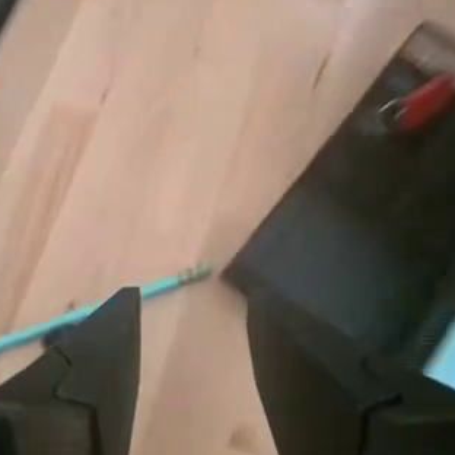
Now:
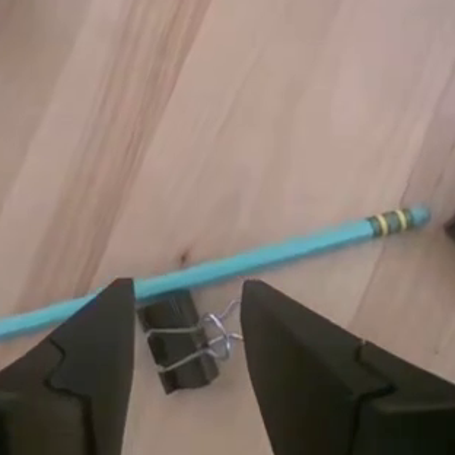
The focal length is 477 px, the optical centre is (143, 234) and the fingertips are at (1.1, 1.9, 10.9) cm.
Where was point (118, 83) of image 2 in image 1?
[29, 202]
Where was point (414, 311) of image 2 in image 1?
[207, 330]
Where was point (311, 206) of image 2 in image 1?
[145, 269]
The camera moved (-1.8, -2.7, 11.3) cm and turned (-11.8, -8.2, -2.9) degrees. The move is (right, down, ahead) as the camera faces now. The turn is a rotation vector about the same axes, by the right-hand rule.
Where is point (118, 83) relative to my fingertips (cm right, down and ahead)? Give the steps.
Match in image 1: (29, 202)
Lens distortion: small, but the parallax is too slight for a reliable depth
Depth ≈ 18.6 cm
Right of the camera = (x - centre x) * depth / focal length = (118 - 143) * 18.6 / 477 = -1.0 cm
Down from the camera = (y - centre y) * depth / focal length = (83 - 234) * 18.6 / 477 = -5.9 cm
From the fingertips = (right, down, depth) - fingertips = (-1.0, -5.9, 18.6) - (1.1, 1.9, 10.9) = (-2.1, -7.8, 7.7) cm
Between the fingers? no
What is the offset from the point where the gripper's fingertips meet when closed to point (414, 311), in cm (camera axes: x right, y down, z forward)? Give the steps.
Match in image 1: (207, 330)
Lens distortion: small
Corrected for the turn = (207, 330) rotated by (11.8, 8.2, 2.9) degrees = (274, 237)
Disparity in x = 274 - 414 = -140 px
Pixels from centre = 274 - 143 = 131 px
Depth = (focal length * move right - pixels from centre * move ahead) / disparity = (477 * (-1.8) - 131 * 11.3) / (-140) = (-858.6 - 1480.3) / (-140) = -2338.9 / (-140) = 16.7 cm
Right of the camera = (x - centre x) * depth / focal length = (414 - 143) * 16.7 / 477 = 9.5 cm
Down from the camera = (y - centre y) * depth / focal length = (311 - 234) * 16.7 / 477 = 2.7 cm
From the fingertips = (right, down, depth) - fingertips = (9.5, 2.7, 16.7) - (1.1, 1.9, 10.9) = (8.4, 0.8, 5.8) cm
Between the fingers? no
